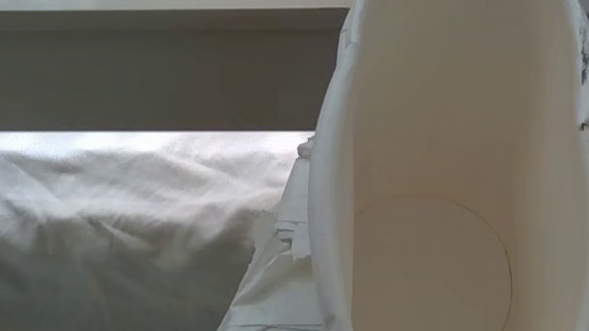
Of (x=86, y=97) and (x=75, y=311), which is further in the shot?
(x=75, y=311)

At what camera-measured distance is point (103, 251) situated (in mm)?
743

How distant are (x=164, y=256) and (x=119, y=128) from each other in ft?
0.916

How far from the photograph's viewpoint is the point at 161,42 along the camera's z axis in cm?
42.3

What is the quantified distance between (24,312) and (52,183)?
7.08 inches

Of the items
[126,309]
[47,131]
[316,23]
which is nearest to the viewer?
[316,23]

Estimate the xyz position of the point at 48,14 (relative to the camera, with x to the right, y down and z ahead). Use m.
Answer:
(-0.165, -0.102, 0.420)

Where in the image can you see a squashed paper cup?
(453, 155)

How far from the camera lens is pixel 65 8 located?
41.8 centimetres

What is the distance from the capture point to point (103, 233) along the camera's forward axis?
74.0 cm

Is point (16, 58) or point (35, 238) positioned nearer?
point (16, 58)

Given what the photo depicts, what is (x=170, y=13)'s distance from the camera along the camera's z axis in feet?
1.327

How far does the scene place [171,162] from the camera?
76.5 centimetres

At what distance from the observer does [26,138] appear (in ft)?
2.697

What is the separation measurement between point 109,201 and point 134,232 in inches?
2.25

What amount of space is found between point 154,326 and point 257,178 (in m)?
0.241

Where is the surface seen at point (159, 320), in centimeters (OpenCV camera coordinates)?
(-17.2, 20.4, 74.9)

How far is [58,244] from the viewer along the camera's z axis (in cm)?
75.6
